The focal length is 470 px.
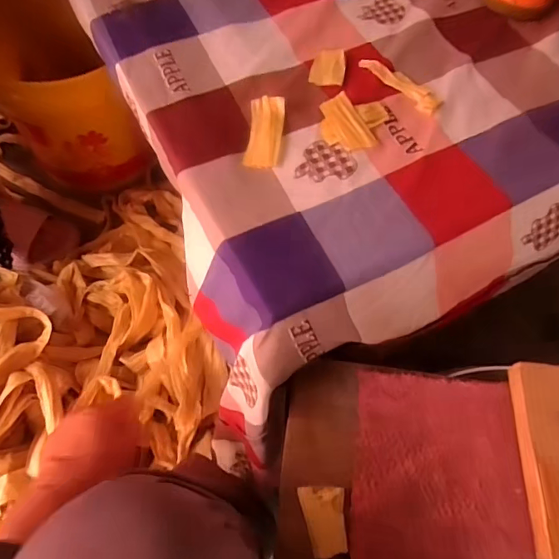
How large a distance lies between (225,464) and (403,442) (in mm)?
256

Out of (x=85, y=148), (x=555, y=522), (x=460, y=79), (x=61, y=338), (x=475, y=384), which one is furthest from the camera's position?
(x=85, y=148)

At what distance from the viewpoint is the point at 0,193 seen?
0.792 m

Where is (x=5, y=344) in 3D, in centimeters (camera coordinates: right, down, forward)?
(-34.0, 8.1, 58.8)

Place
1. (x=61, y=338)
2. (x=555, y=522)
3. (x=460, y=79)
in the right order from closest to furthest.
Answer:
1. (x=555, y=522)
2. (x=460, y=79)
3. (x=61, y=338)

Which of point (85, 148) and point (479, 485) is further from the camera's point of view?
point (85, 148)

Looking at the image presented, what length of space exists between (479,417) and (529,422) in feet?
0.112

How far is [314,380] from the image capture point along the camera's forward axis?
1.238ft

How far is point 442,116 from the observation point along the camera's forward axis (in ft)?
1.328

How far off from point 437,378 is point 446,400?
0.71 inches

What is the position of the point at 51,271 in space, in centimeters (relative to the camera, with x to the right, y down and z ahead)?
(-35.7, -1.2, 74.2)

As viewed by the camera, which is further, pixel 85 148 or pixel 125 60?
pixel 85 148

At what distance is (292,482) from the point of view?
0.343m

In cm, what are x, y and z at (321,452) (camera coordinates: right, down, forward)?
(3.1, 12.8, 35.1)

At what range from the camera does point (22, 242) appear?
2.463 ft

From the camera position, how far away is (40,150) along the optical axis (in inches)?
31.45

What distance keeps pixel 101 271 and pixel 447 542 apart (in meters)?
0.612

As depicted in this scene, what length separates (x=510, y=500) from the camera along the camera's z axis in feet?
1.115

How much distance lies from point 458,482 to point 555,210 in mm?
231

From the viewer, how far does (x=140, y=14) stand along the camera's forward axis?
0.459 metres

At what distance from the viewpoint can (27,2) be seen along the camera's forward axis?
0.768 metres

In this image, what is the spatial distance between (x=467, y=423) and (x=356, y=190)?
198 millimetres

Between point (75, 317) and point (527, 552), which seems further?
point (75, 317)
